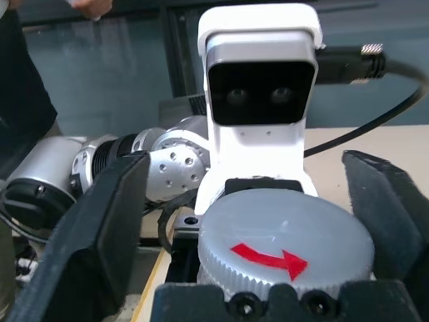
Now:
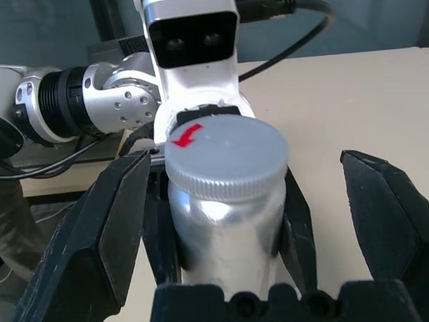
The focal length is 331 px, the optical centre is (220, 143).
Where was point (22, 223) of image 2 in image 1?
hidden
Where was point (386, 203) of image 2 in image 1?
on the gripper
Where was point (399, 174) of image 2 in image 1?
on the gripper
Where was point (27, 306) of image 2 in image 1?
on the gripper
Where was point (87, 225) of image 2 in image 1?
on the gripper
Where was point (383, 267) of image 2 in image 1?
on the gripper
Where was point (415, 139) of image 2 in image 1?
out of view
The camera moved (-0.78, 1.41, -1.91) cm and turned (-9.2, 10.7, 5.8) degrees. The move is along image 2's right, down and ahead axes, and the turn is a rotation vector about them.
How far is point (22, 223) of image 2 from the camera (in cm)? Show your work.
In image 1: hidden, so can't triangulate
Estimated depth ≈ 76.2 cm
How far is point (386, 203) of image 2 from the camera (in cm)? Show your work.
In image 1: it moves with the camera, so can't triangulate
Estimated depth ≈ 9.2 cm
